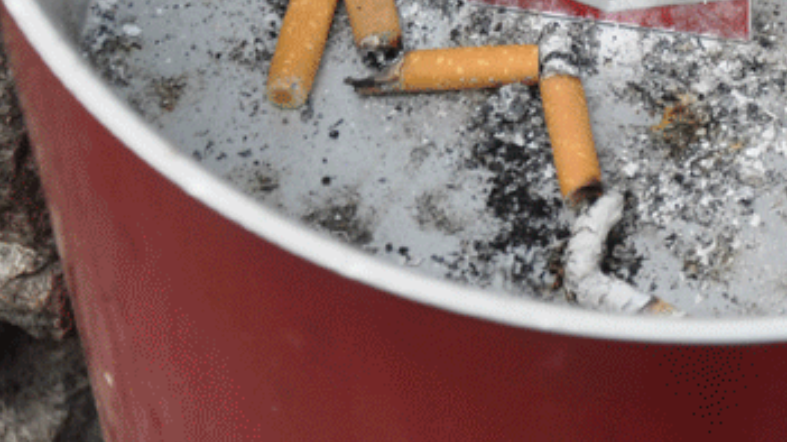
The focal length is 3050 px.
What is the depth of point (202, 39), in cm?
59.1
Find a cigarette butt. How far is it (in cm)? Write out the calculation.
Position in the image: (454, 70)
Opposite edges: (355, 81), (536, 59)
Size in pixels = √((536 − 355)² + (81 − 59)²) = 182 px
Physical size ≈ 3.5 cm
Distance = focal length × physical size / size in pixels = 3050 × 3.5 / 182 = 58.7 cm
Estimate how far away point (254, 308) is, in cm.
46.2
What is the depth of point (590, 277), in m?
0.555
